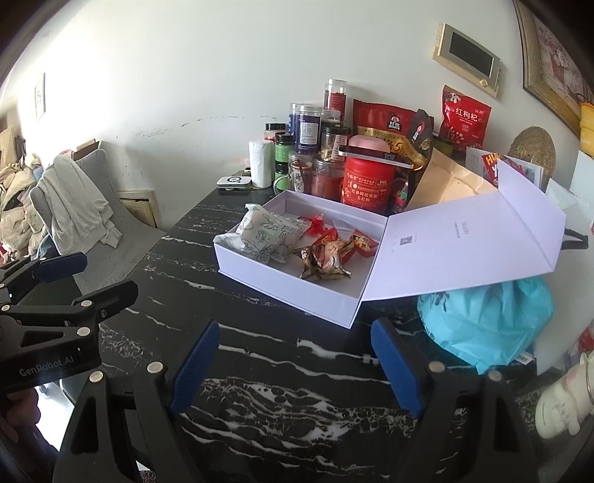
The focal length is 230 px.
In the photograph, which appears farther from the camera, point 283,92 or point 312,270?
point 283,92

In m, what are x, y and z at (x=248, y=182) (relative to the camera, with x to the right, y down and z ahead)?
(-0.139, -0.222, 0.645)

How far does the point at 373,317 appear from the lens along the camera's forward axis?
32.2 centimetres

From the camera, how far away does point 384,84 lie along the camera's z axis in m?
0.498

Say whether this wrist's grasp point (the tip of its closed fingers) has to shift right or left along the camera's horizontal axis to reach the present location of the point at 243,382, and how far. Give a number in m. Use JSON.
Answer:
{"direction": "left", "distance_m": 0.063}

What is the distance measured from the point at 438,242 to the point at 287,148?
44.9 centimetres

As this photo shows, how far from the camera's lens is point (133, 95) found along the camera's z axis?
2.013ft

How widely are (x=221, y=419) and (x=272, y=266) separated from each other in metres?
0.256

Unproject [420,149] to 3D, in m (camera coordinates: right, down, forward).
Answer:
(0.252, -0.217, 0.372)

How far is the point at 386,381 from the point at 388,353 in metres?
0.199

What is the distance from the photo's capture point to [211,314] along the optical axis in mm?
314

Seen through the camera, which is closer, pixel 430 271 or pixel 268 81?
pixel 430 271

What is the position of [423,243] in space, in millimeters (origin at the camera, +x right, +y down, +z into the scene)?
(178, -19, 284)

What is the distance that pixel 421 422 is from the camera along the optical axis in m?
0.049

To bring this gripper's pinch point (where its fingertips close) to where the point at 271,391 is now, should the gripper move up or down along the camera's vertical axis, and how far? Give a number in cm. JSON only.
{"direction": "down", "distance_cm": 12.1}

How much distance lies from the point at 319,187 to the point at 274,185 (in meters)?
0.167

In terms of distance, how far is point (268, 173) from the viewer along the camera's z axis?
0.636 meters

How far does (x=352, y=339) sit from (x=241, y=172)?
66.4 centimetres

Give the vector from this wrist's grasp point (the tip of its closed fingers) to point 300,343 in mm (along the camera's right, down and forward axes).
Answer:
(6, 78, 158)

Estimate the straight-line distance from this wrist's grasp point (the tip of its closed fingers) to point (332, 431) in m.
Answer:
0.174

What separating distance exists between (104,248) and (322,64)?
3.556ft

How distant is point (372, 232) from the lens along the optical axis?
46.3 cm

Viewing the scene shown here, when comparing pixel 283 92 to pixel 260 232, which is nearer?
pixel 260 232

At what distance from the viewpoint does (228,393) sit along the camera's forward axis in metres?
0.228

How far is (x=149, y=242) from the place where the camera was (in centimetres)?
84.6

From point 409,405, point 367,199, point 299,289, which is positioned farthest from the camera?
point 367,199

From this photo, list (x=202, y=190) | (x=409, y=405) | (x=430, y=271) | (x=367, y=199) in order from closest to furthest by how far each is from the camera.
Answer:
(x=409, y=405) → (x=430, y=271) → (x=367, y=199) → (x=202, y=190)
